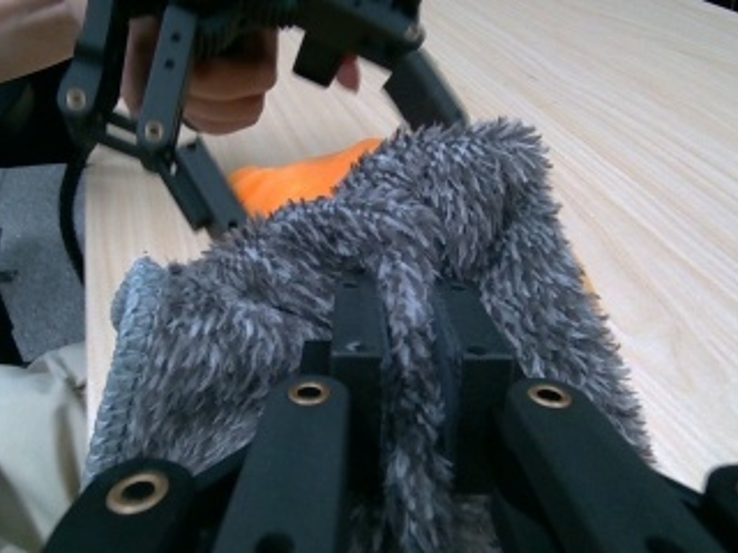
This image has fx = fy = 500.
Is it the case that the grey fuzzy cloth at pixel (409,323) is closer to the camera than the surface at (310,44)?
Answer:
Yes.
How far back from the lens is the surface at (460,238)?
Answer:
9.8 cm.
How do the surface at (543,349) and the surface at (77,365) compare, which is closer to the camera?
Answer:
The surface at (543,349).
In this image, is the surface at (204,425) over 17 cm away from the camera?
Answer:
No.
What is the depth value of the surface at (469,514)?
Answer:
7.8 cm.
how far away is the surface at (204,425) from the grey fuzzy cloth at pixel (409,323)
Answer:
3.8 cm.
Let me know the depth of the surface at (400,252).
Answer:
9.2 cm.
